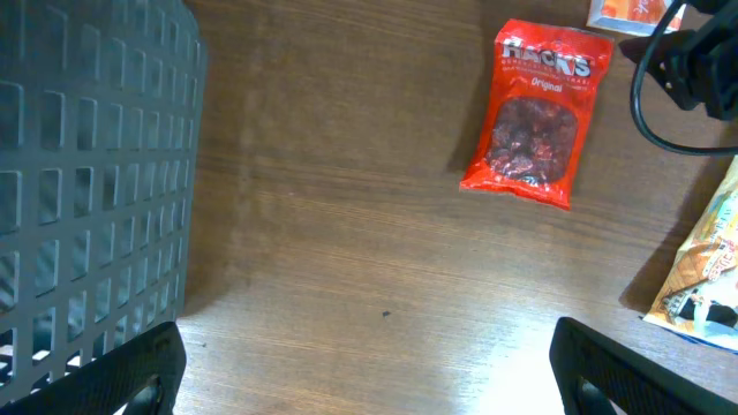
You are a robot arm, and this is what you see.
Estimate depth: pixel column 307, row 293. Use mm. That's 406 mm.
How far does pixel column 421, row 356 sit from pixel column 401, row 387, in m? ~0.043 m
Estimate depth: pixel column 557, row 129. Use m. 0.351 m or so.
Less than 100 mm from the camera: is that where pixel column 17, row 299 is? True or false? false
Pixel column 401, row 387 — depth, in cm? Looks like 41.9 cm.
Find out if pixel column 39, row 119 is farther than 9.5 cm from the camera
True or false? true
